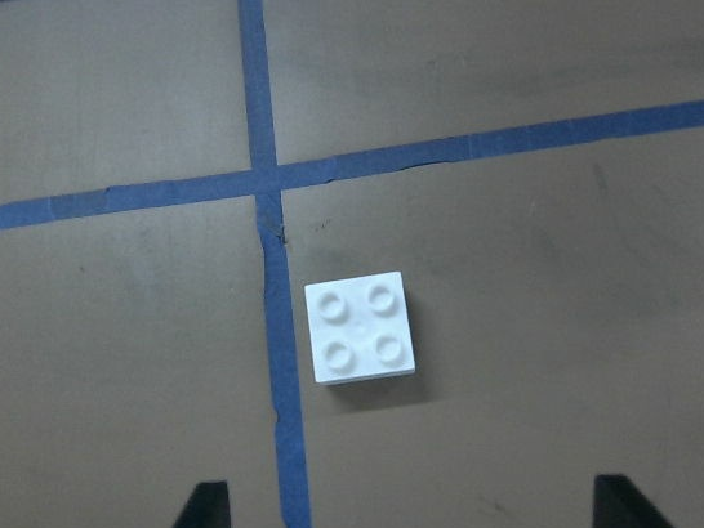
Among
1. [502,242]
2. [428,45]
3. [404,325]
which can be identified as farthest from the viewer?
[428,45]

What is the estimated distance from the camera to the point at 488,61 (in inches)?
8.93

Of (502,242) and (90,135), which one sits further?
(90,135)

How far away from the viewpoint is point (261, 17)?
243mm

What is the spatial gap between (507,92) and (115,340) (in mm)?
170

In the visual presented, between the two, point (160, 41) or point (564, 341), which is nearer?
point (564, 341)

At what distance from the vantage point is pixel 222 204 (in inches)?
8.89

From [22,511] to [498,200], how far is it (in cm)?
19.9

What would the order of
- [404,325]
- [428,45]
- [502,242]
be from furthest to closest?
[428,45] → [502,242] → [404,325]

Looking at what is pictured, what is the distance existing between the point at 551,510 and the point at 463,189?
0.11m

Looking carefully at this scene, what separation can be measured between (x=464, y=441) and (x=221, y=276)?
103 millimetres

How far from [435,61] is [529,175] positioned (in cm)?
5.8

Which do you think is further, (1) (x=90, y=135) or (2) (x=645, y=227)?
(1) (x=90, y=135)

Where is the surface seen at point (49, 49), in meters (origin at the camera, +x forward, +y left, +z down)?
(0.251, 0.124, -0.088)

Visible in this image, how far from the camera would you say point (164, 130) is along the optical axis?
0.24m

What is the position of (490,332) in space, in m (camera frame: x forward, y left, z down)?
(0.203, -0.047, 0.024)

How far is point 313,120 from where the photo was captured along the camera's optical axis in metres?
0.23

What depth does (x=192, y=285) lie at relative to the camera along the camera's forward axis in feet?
0.72

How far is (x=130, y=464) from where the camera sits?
0.21m

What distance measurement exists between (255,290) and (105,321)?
0.187 ft

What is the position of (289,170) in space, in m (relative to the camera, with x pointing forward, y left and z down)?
(0.226, 0.023, -0.035)

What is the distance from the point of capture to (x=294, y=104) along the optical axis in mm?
232

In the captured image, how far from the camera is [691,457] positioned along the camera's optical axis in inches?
7.34
